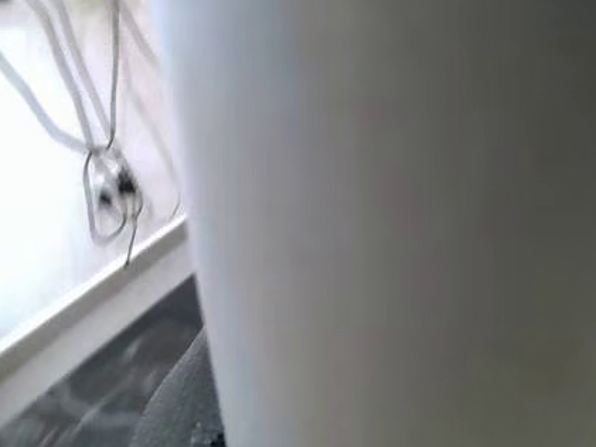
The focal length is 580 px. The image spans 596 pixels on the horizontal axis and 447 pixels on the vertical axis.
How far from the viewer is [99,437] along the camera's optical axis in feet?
1.052

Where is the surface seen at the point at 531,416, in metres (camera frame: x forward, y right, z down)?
(0.050, 0.021, 0.018)

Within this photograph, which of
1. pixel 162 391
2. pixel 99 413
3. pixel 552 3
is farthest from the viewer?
pixel 99 413

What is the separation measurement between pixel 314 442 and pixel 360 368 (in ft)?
0.038

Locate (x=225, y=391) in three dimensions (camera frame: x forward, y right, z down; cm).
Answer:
(6.5, -0.8, 1.9)

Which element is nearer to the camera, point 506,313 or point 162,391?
point 506,313

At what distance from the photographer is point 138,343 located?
1.265ft

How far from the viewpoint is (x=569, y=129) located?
3.9cm

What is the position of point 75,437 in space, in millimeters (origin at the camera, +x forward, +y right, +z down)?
(323, -119, 116)

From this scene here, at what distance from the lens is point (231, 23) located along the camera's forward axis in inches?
1.82

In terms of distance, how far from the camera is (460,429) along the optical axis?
52mm

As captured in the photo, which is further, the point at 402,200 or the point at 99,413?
the point at 99,413

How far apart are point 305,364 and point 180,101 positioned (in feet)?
0.091

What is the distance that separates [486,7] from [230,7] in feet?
0.066

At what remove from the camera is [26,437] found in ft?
1.071

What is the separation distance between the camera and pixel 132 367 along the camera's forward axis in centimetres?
36.7

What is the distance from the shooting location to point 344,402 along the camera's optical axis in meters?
0.054

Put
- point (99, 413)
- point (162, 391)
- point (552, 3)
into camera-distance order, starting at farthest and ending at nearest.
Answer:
point (99, 413), point (162, 391), point (552, 3)

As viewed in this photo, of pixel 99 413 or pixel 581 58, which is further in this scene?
pixel 99 413

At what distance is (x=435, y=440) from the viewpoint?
5.3cm
